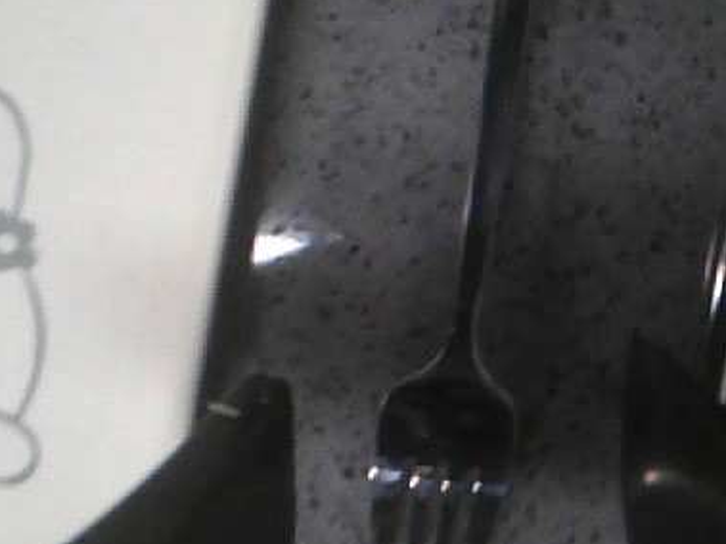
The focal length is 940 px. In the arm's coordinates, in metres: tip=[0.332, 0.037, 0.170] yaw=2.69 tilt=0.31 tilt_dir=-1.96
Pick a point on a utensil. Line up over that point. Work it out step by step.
Utensil: pixel (445, 435)
Spot straight below the gripper: (473, 340)
Gap right in the image ≈ -0.006 m
Gap up in the image ≈ -0.017 m
Image right, in the arm's axes = (cos(yaw), sin(yaw)) = (cos(2.69), sin(2.69)) = (-0.900, 0.436)
Image up, in the arm's axes = (-sin(yaw), cos(yaw)) = (-0.436, -0.900)
Move = gap right · image right + gap up · image up = -0.006 · (-0.900, 0.436) + (-0.017) · (-0.436, -0.900) = (0.013, 0.013) m
Target = tip + move = (0.332, 0.037) + (0.013, 0.013) = (0.345, 0.050) m
Distance to move = √(0.013² + 0.013²) = 0.018 m
Lined up already (within 0.02 m)? 0.018 < 0.02, so yes
